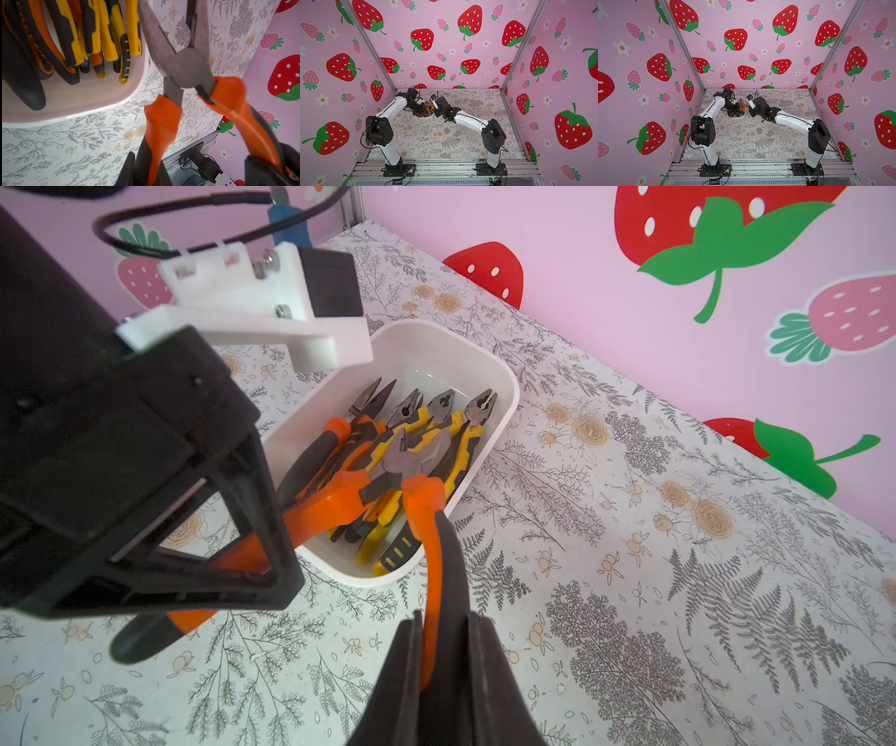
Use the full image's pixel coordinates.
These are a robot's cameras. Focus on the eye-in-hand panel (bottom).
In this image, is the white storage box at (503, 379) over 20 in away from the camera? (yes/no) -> no
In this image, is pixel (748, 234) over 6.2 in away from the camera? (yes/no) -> yes
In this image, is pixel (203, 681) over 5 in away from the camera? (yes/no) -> yes
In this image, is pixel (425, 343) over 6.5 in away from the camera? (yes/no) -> yes
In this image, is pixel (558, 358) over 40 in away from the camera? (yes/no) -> no
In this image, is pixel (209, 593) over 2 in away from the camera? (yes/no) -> yes
